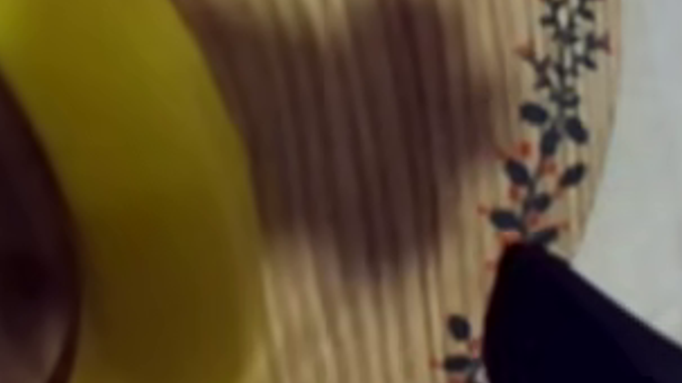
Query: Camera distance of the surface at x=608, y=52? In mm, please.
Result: approximately 183 mm
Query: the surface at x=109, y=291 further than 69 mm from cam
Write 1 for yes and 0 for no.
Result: 1
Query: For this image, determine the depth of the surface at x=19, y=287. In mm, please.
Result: approximately 162 mm
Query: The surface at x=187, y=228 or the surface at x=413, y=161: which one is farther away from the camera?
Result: the surface at x=413, y=161
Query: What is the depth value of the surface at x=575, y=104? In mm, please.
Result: approximately 185 mm
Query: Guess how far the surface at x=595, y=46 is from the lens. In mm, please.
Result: approximately 182 mm
